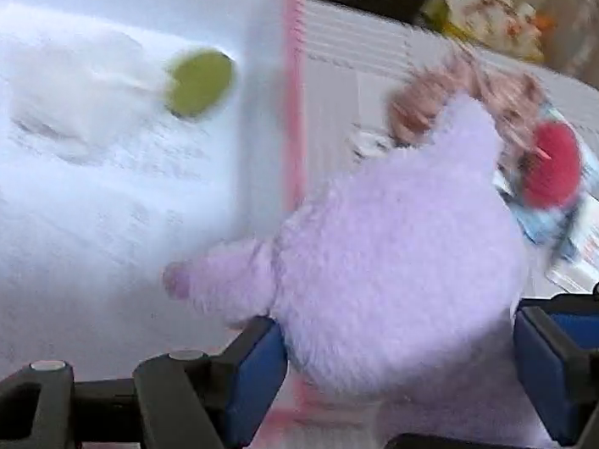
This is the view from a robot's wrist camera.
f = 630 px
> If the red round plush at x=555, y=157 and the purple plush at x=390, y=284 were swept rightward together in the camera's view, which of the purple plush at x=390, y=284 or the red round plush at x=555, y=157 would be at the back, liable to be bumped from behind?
The purple plush
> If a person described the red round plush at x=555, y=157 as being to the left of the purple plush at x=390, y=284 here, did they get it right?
No
